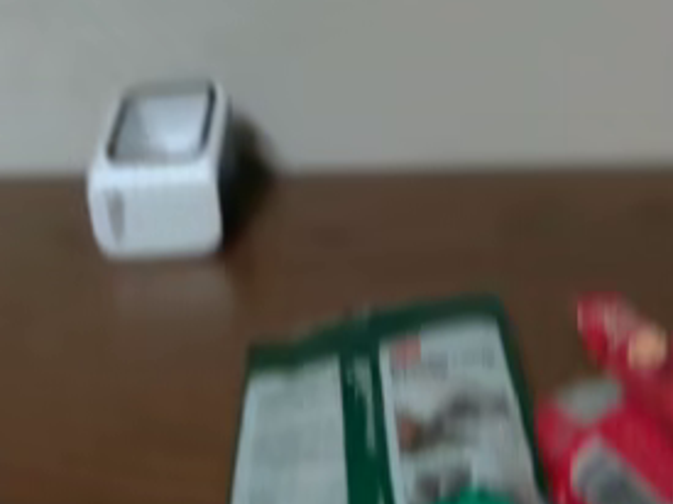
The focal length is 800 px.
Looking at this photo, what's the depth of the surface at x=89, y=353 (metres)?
Approximately 0.463 m
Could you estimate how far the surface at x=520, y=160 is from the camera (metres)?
Approximately 0.619 m
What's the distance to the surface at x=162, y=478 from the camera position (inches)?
Approximately 14.7 in
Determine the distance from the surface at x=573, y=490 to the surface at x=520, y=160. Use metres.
Approximately 0.357 m
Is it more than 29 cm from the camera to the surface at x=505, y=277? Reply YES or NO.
YES
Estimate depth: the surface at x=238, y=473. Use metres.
Approximately 0.359 m
